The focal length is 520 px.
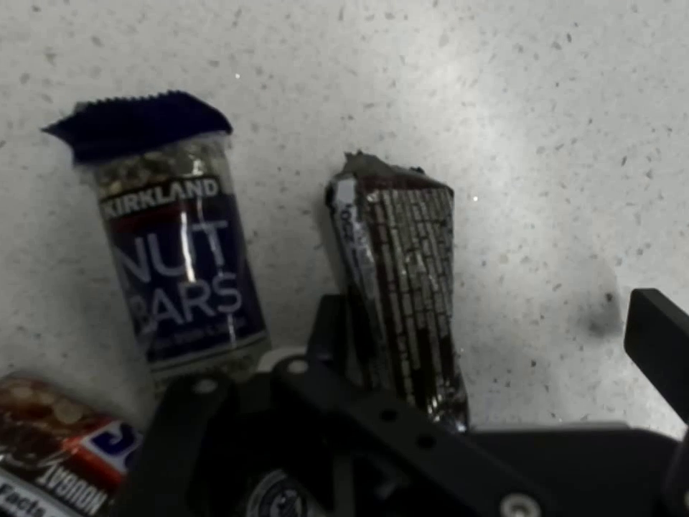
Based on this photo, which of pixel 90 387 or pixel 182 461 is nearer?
pixel 182 461

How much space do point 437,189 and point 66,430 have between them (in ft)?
0.385

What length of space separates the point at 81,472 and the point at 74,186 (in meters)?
0.079

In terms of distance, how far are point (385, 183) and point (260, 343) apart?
0.182 ft

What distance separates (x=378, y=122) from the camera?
156 mm

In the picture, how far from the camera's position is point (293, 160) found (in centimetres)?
15.8

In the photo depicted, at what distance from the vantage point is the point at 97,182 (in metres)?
0.146

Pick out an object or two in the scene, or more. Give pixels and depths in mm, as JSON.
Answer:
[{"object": "red-and-brown nougat bar", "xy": [48, 446], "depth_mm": 141}, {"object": "brown foil-wrapped bar", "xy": [406, 280], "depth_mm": 138}, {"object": "Kirkland nut bar", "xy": [187, 266], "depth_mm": 138}]

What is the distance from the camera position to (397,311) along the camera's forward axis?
0.138 m

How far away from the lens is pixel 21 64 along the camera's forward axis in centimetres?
15.6

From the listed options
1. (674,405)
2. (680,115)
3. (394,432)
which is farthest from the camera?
(680,115)

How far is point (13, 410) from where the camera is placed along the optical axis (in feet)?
0.466

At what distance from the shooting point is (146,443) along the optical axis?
93 mm

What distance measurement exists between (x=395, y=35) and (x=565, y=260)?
3.39 inches

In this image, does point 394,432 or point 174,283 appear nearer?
point 394,432

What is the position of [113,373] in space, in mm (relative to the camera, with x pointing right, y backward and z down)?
(-69, -165, 34)

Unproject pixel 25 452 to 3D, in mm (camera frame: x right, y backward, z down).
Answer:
(-79, -139, 48)

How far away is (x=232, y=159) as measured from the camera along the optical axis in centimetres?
15.8
